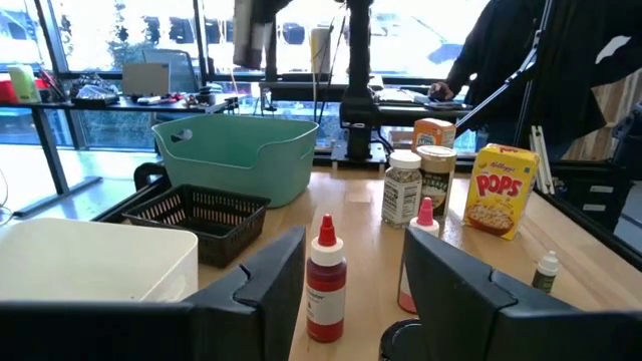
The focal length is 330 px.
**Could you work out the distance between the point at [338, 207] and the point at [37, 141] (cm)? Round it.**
Approx. 431 cm

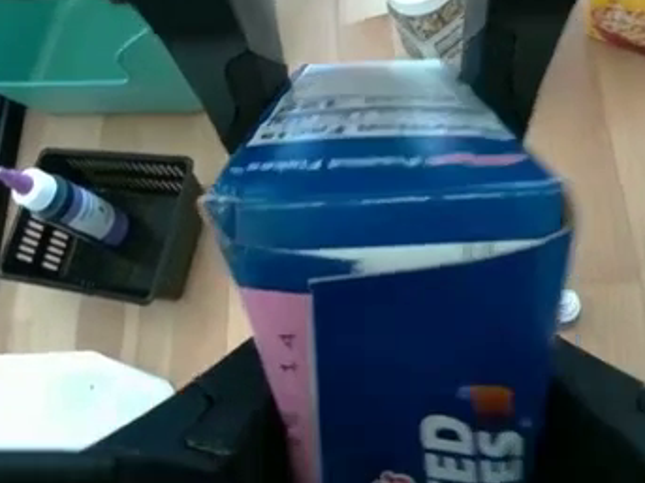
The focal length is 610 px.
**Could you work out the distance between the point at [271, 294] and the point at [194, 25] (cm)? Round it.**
Approx. 7 cm

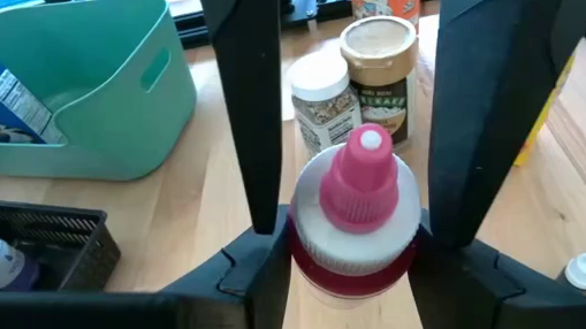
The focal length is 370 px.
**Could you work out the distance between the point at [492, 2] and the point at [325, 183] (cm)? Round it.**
Approx. 5 cm

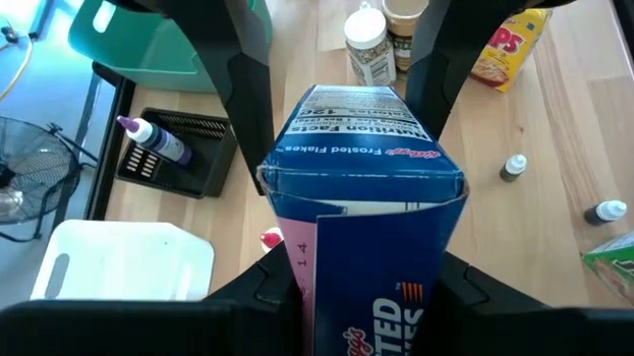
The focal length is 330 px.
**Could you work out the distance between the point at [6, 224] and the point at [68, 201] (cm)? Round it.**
Approx. 25 cm

